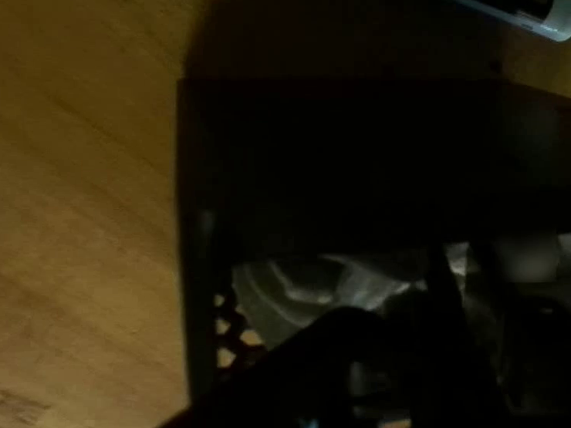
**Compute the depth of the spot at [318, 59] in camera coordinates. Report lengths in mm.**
220 mm

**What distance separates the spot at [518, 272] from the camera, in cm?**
14.7 cm

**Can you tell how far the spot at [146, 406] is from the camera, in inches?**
10.4 in

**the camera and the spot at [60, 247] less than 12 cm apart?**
no

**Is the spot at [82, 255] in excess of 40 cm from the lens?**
no

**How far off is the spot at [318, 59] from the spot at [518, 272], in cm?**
11.6 cm

